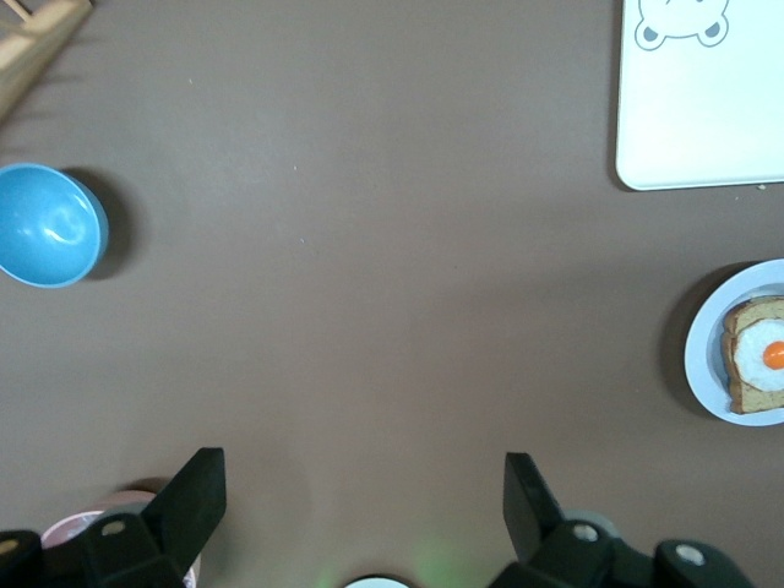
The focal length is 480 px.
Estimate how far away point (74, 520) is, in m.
0.613
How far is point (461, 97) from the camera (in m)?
0.543
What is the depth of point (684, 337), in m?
0.617
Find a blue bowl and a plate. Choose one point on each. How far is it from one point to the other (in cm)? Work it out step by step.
Blue bowl: pixel (48, 224), depth ≈ 55.4 cm
Plate: pixel (704, 363), depth ≈ 60.2 cm
Difference in the image plane ≈ 82.3 cm
Depth difference = 60.2 − 55.4 = 4.8 cm
Straight-line distance = √(difference in the image plane² + depth difference²) = √(82.3² + 4.8²) = 82.4 cm
